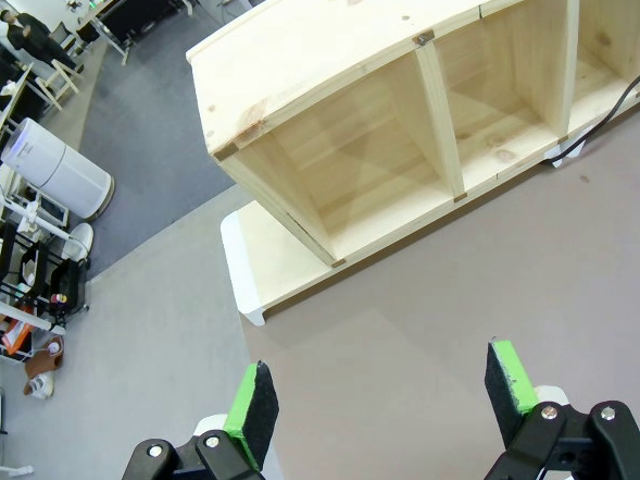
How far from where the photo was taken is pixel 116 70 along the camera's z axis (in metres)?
3.536

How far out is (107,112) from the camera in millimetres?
3136

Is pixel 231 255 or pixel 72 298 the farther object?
pixel 72 298

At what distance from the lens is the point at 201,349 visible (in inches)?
65.60

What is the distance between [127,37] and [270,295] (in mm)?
4169

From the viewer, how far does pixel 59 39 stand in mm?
3687

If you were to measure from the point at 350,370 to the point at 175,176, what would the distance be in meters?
2.002

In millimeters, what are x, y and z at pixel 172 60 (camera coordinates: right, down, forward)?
(-1270, -1552, 2992)

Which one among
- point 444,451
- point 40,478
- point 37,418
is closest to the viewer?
point 444,451

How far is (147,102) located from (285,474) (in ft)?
9.980

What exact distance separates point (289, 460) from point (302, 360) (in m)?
0.154

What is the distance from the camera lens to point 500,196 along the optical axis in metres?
0.550

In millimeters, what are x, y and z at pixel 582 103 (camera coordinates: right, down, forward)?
(397, -208, 476)

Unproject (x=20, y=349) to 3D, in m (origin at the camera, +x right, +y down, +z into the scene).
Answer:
(-2.112, 0.757, 2.116)

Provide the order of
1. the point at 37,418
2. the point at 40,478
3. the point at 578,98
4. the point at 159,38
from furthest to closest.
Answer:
1. the point at 159,38
2. the point at 37,418
3. the point at 40,478
4. the point at 578,98

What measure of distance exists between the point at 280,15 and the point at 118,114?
323.4 centimetres

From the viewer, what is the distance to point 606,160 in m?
0.494

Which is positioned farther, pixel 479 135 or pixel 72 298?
pixel 72 298

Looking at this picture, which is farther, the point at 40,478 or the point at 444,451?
the point at 40,478

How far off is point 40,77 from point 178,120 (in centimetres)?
292.3

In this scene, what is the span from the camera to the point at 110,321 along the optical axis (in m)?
1.985

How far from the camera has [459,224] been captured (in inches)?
22.03

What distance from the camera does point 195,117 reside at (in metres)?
2.414
